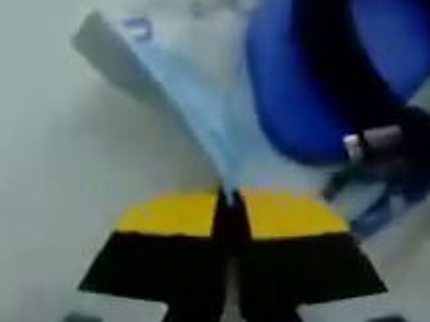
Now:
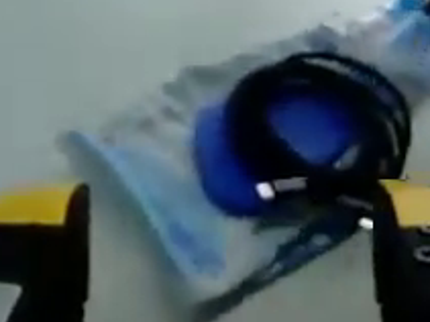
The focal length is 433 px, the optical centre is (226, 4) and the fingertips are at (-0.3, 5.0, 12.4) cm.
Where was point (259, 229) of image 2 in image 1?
[333, 185]
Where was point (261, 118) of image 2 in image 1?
[344, 25]
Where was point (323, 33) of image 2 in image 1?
out of view
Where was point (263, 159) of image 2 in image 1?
[348, 92]
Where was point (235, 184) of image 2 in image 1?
[308, 121]
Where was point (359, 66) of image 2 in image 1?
out of view
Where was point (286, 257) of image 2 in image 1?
[357, 229]
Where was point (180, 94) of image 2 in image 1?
out of view
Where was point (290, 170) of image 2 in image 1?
[383, 114]
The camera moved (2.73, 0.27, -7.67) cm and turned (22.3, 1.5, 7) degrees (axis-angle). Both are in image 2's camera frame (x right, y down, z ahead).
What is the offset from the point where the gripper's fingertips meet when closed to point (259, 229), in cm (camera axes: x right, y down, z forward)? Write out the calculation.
Match in image 1: (333, 185)
Lens distortion: large, but it has little effect on this depth
With the camera's turn undone = (333, 185) rotated by (-22.3, -1.5, -7) degrees = (390, 413)
Disparity in y = 413 - 229 = 184 px
Pixels from centre = 413 - 4 = 409 px
Depth = (focal length * move down - pixels from centre * move ahead) / disparity = (433 * 0.27 - 409 * (-7.67)) / 184 = (116.91 - (-3137.03)) / 184 = 3253.94 / 184 = 17.7 cm
Right of the camera: about 1.5 cm
Down from the camera: about 10.2 cm
Offset = (right, down, depth) - fingertips = (1.5, 10.2, 17.7) - (-0.3, 5.0, 12.4) = (1.8, 5.2, 5.3) cm
Between the fingers? no
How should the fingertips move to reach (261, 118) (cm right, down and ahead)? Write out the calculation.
Match in image 1: (344, 25)
Lens distortion: small
With the camera's turn undone = (344, 25) rotated by (-22.3, -1.5, -7) degrees = (355, 189)
Disparity in x = 355 - 261 = 94 px
Pixels from centre = 355 - 226 = 129 px
Depth = (focal length * move right - pixels from centre * move ahead) / disparity = (433 * 2.73 - 129 * (-7.67)) / 94 = (1182.09 - (-989.43)) / 94 = 2171.52 / 94 = 23.1 cm
Right of the camera: about 1.9 cm
Down from the camera: about 6.3 cm
Offset = (right, down, depth) - fingertips = (1.9, 6.3, 23.1) - (-0.3, 5.0, 12.4) = (2.2, 1.3, 10.7) cm
Between the fingers? no
